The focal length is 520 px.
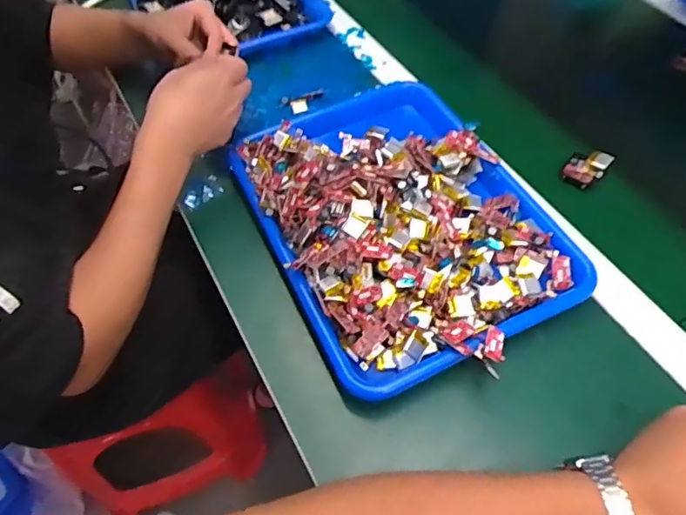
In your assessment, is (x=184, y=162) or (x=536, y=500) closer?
(x=536, y=500)

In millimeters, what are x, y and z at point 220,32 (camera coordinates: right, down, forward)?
(-134, -247, 574)

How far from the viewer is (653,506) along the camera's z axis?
32.9 centimetres

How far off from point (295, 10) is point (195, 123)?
1.114ft

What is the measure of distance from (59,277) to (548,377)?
0.41m

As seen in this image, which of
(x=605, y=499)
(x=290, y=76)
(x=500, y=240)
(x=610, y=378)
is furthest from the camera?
(x=290, y=76)

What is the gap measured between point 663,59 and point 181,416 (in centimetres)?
97.8

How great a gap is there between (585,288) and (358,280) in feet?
0.65

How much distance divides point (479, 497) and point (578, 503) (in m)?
0.06

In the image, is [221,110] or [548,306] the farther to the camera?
[221,110]

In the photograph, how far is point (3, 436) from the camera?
43.6 centimetres

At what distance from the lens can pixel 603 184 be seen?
1.827 ft

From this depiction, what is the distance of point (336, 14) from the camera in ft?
2.38

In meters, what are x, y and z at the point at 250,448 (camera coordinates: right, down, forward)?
(-0.186, 0.384, 1.051)

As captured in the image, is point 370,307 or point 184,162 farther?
point 184,162

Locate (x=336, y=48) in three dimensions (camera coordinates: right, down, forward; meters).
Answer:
(-0.009, -0.280, 0.700)

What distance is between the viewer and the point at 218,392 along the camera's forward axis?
1.02 meters

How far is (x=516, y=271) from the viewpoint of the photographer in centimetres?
47.8

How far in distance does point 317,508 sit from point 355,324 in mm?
154

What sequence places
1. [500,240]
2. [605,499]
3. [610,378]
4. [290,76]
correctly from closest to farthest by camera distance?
1. [605,499]
2. [610,378]
3. [500,240]
4. [290,76]

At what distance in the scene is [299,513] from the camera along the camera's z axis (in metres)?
0.33

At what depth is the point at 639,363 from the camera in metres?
0.43

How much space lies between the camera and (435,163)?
0.53m
